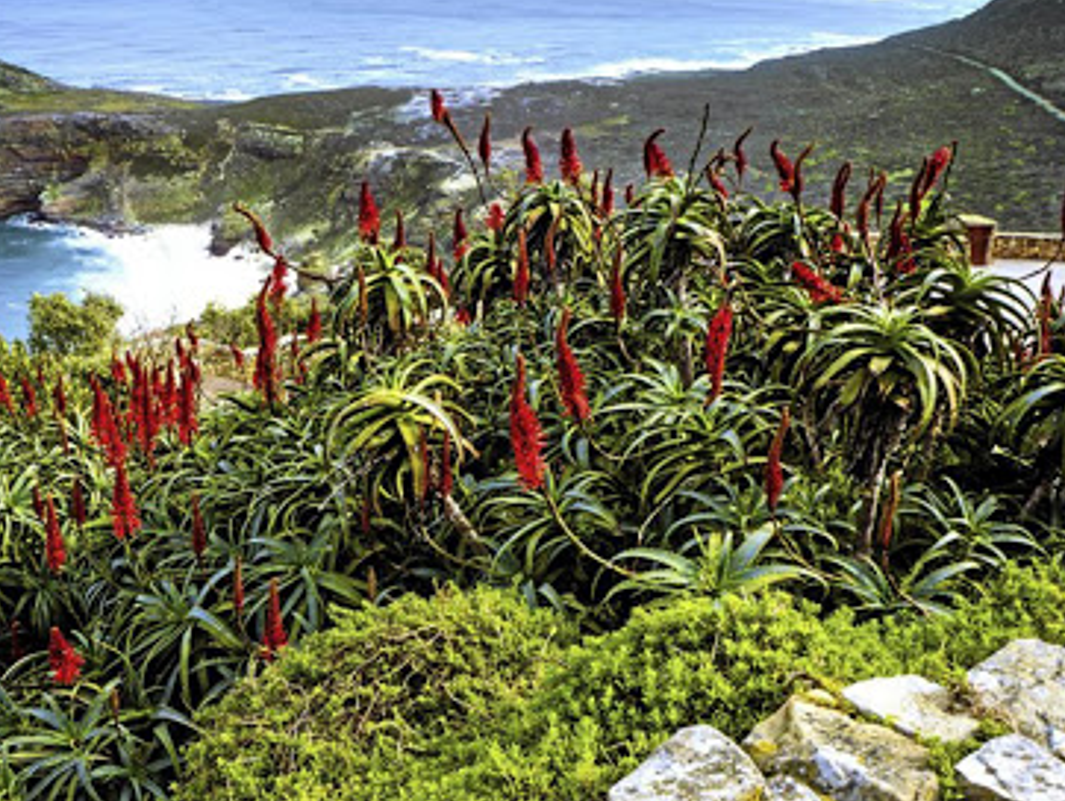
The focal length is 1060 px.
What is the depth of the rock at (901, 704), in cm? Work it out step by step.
Opposite edges: (855, 682), (973, 737)
True span ≈ 34.3 cm
Span in pixels = √((973 − 855)² + (737 − 682)²) = 130 px
Distance = focal length × true span ÷ span in pixels = 1060 × 34.3 ÷ 130 = 279.7 cm
